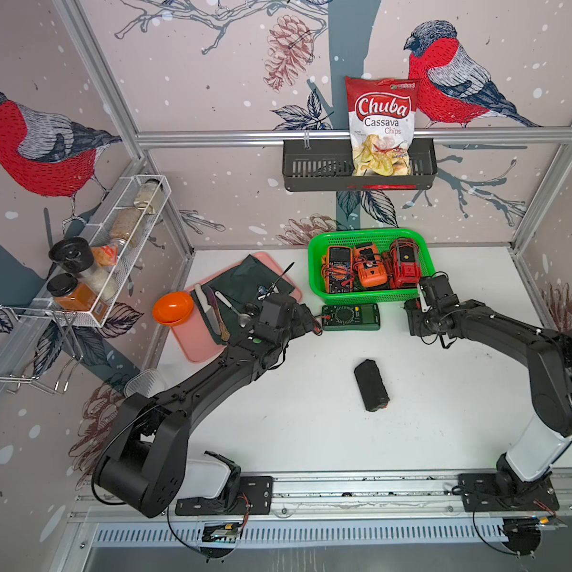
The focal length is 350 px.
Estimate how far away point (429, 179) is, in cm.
93.4
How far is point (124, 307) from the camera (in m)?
0.935
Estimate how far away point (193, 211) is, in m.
1.174
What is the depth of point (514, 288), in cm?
113.0
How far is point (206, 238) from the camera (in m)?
1.250
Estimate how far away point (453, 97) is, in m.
0.908
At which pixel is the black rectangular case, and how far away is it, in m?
(374, 394), 0.870 m
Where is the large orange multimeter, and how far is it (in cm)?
(371, 270), 104.7 cm
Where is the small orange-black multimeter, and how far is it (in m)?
(337, 262), 1.068 m
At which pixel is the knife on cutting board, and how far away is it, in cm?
(208, 300), 108.2 cm
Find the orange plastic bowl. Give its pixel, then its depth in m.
(173, 308), 1.015 m
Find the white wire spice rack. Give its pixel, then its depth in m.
(101, 256), 0.695 m
